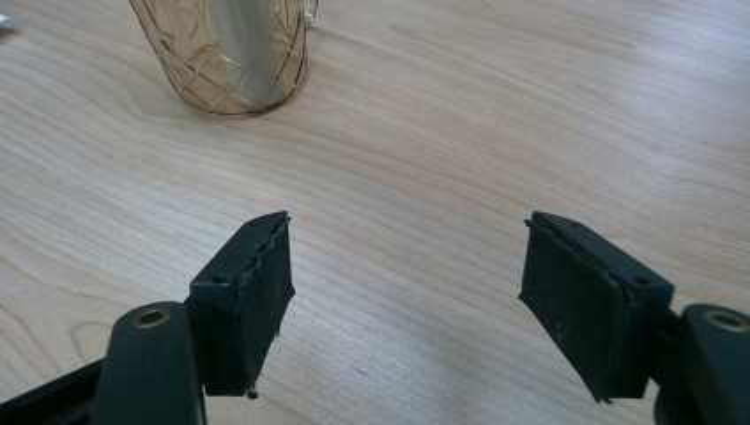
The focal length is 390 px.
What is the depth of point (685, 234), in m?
0.164
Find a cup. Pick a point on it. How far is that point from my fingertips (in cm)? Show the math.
Where the fingertips would meet: at (404, 234), depth ≈ 11.2 cm
Cup: at (230, 54), depth ≈ 16.5 cm
Forward = object depth − fingertip depth = 16.5 − 11.2 = 5.3 cm
Right of the fingertips ≈ -7.1 cm
Down from the fingertips ≈ -7.5 cm
Distance = √(forward² + right² + down²) = √(5.3² + (-7.1)² + (-7.5)²) = 11.6 cm
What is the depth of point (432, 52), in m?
0.228
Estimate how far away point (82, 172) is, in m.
0.170
